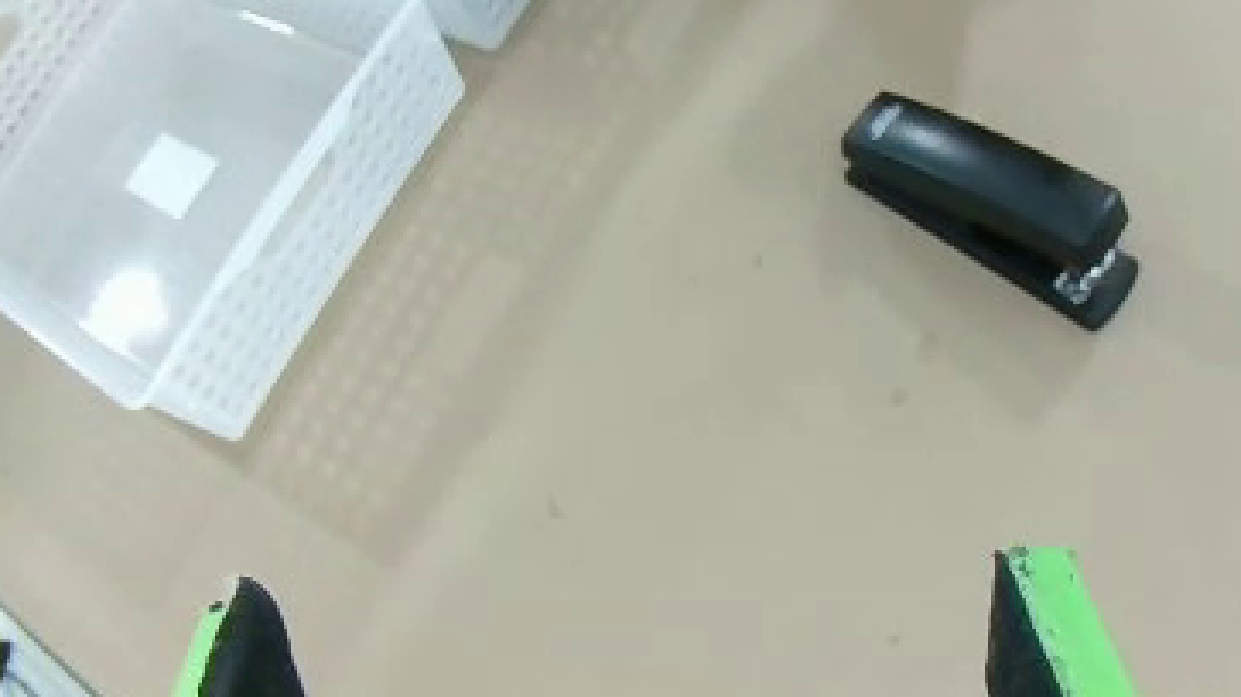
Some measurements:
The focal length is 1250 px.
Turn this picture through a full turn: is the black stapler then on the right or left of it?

Right.

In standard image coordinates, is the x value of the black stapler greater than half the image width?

Yes.

